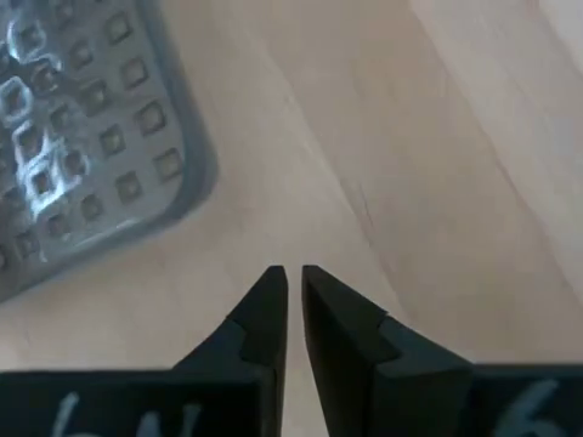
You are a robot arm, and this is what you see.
What's the depth to the lid near 33,158?
Answer:
15.0 cm
Can you tell how far point 564,308 is from the camera?
Answer:
13.0 cm
Say the depth of point 442,325.
Answer:
13.3 cm
Find the depth of point 141,346.
Answer:
14.3 cm
Can you estimate how far point 111,60 is from the lid near 33,158?
Answer:
5.0 cm
